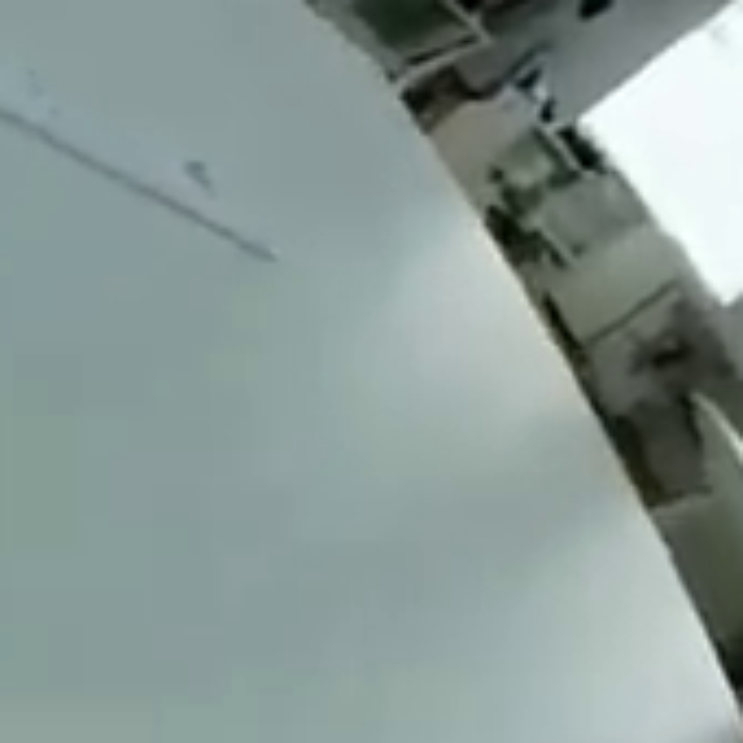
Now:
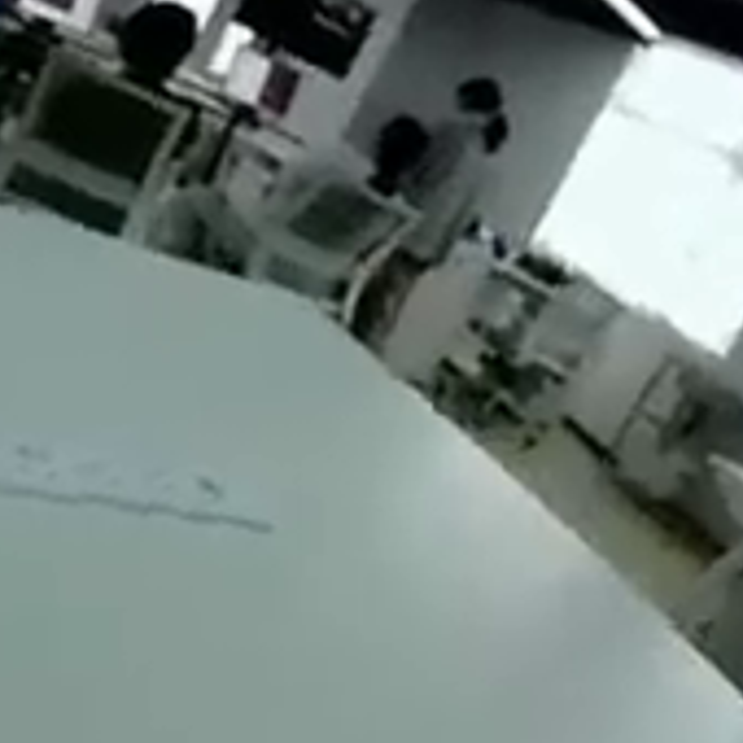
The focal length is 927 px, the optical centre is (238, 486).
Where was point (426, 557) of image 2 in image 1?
[447, 382]
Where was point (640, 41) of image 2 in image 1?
out of view
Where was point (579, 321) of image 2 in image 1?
[600, 212]
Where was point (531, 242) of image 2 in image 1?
[579, 120]
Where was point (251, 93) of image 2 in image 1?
out of view
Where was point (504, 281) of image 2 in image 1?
[541, 144]
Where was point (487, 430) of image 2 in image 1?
hidden
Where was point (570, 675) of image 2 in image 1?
[582, 609]
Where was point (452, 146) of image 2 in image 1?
out of view
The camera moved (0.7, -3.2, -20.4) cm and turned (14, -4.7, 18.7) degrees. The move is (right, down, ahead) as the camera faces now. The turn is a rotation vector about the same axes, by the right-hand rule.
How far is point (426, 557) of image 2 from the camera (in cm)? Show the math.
In image 1: (447, 382)
Lens distortion: small
Corrected for the turn = (447, 382) rotated by (-14, 4.7, -18.7) degrees = (518, 531)
Shift in x = 518 − 426 = 92 px
Pixels from centre = 518 − 238 = 280 px
Depth = (focal length × move right − pixels from centre × move ahead) / shift = (927 × 0.7 − 280 × (-20.4)) / 92 = (648.9 − (-5712)) / 92 = 6360.9 / 92 = 69.1 cm
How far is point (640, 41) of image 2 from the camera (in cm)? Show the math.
In image 1: out of view, so can't triangulate
Depth ≈ 519.4 cm
